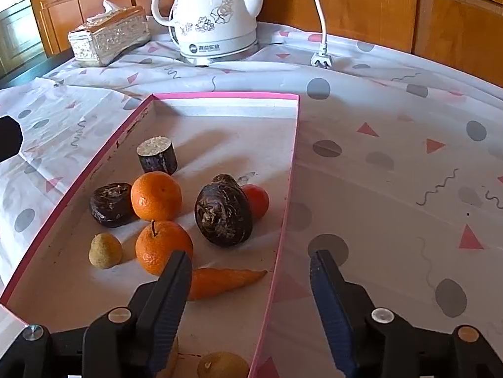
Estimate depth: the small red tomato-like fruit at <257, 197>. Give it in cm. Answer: Around 22.1 centimetres.
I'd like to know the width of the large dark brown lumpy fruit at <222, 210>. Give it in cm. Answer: Around 3.9 centimetres.
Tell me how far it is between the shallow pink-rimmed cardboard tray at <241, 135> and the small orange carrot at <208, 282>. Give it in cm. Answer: Around 17.9 centimetres.
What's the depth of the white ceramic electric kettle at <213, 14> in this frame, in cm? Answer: Around 43.8 centimetres.
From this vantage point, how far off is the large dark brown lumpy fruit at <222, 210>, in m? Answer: Around 0.196 metres.
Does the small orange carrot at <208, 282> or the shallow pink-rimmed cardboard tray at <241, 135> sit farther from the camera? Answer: The shallow pink-rimmed cardboard tray.
